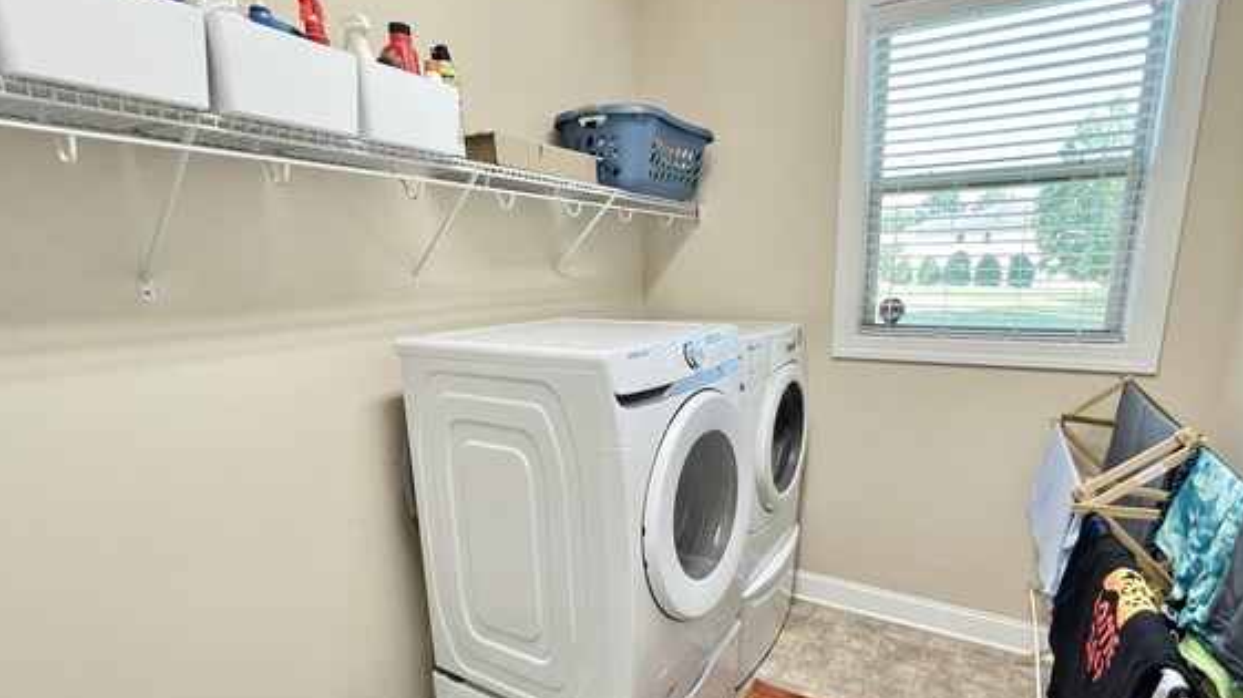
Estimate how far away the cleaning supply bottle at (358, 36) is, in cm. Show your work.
Edge pixels: (354, 11), (360, 58)
Real size ≈ 8.7 cm
Size in the image = sqrt((360 - 354)^2 + (58 - 11)^2) = 47 px
Focal length ≈ 590 px
Depth = focal length * real size / size in the image = 590 * 8.7 / 47 = 109.2 cm
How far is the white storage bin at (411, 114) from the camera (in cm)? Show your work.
Edge pixels: (359, 108), (461, 108)
Real size ≈ 19.9 cm
Size in the image = 461 - 359 = 102 px
Depth = focal length * real size / size in the image = 590 * 19.9 / 102 = 115.1 cm
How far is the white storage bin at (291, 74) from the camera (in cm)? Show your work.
Edge pixels: (208, 61), (359, 87)
Real size ≈ 24.5 cm
Size in the image = sqrt((359 - 208)^2 + (87 - 61)^2) = 153 px
Depth = focal length * real size / size in the image = 590 * 24.5 / 153 = 94.5 cm
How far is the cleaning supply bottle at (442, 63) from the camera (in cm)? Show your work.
Edge pixels: (445, 44), (445, 83)
Real size ≈ 8.6 cm
Size in the image = 83 - 44 = 39 px
Depth = focal length * real size / size in the image = 590 * 8.6 / 39 = 130.1 cm
